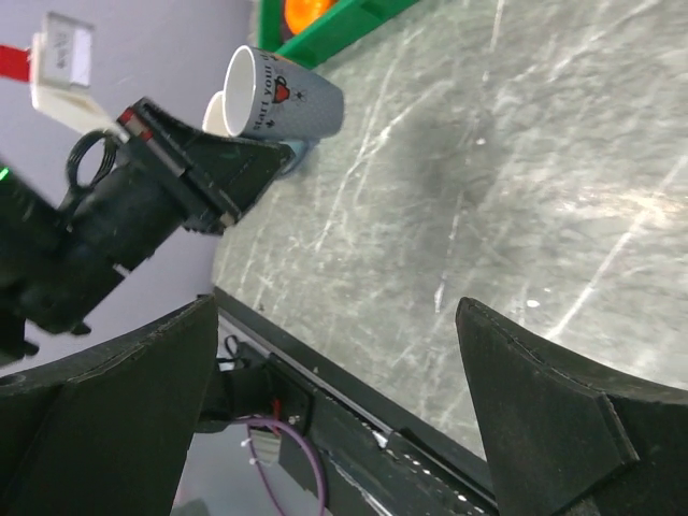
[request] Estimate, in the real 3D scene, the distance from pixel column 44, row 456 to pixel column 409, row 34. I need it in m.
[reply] 0.462 m
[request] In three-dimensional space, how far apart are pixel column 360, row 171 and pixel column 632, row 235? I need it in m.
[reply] Looks like 0.281 m.
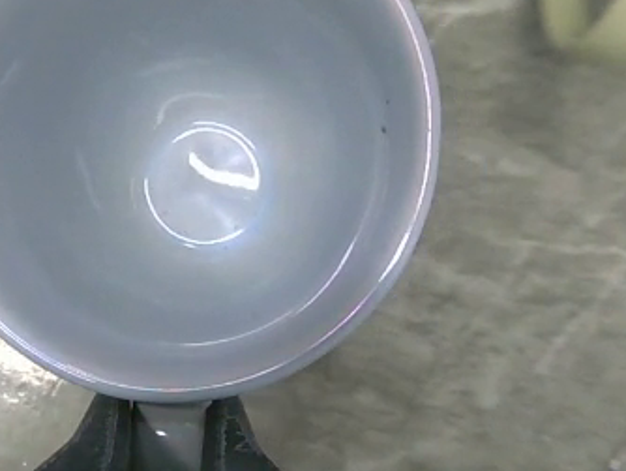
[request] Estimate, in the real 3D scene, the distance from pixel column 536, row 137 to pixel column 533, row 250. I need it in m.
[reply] 0.038 m
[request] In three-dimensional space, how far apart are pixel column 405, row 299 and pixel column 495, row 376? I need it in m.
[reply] Looks like 0.042 m.
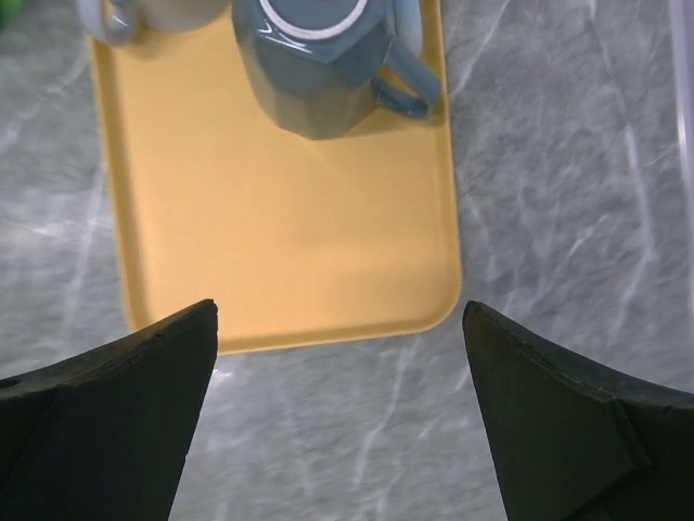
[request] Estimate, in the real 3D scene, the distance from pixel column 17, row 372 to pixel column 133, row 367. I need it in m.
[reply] 0.264 m
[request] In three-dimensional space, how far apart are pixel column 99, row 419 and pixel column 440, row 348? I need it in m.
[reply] Looks like 0.253 m.
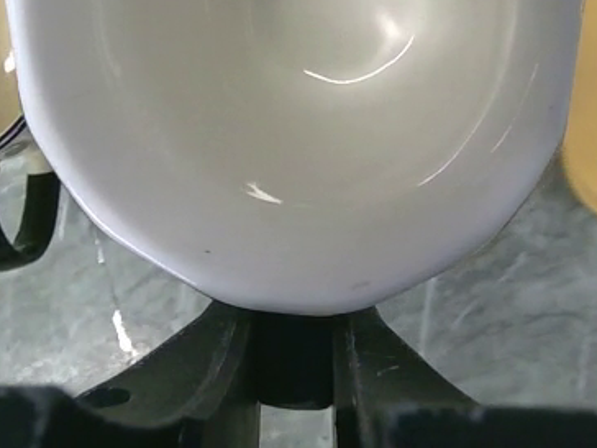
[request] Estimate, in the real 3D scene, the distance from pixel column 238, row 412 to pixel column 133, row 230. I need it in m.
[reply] 0.035 m
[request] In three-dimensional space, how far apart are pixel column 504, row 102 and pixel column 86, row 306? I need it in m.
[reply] Looks like 0.225 m.
